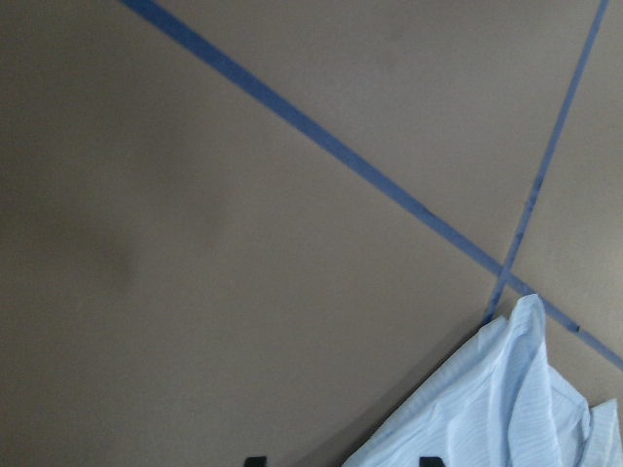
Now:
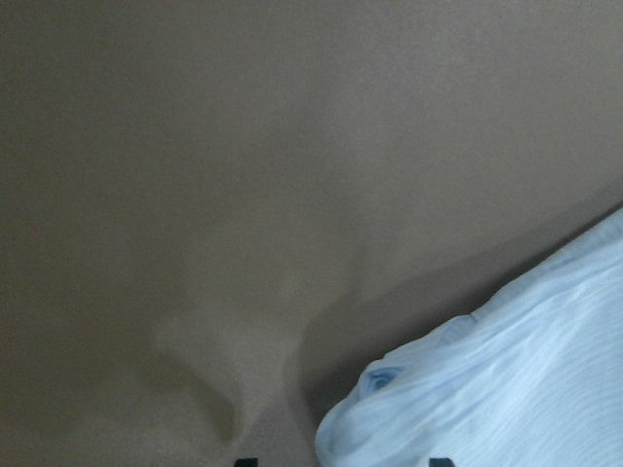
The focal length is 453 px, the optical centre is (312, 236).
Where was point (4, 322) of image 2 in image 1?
out of view
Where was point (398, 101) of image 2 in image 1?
[255, 374]
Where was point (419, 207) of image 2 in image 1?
[279, 432]
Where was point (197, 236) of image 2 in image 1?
out of view
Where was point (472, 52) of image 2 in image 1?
[301, 326]
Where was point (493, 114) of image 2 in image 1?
[322, 357]
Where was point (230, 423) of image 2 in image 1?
out of view
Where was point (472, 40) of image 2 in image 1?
[300, 320]
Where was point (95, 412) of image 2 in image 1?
out of view
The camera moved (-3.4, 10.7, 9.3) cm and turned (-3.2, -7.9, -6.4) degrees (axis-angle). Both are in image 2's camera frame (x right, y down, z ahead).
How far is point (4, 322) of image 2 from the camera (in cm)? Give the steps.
In image 1: out of view, so can't triangulate
Depth by eye ≈ 12.4 cm
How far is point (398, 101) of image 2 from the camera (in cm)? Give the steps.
In image 1: (255, 374)
Lens distortion: small
Without the rotation = (255, 374) rotated by (3.2, 7.9, 6.4) degrees = (305, 342)
Shift in y = 342 - 101 = 241 px
Pixels from centre = 342 - 236 = 106 px
Depth = (focal length * move down - pixels from centre * move ahead) / shift = (453 * 10.7 - 106 * 9.3) / 241 = (4847.1 - 985.8) / 241 = 3861.3 / 241 = 16.0 cm
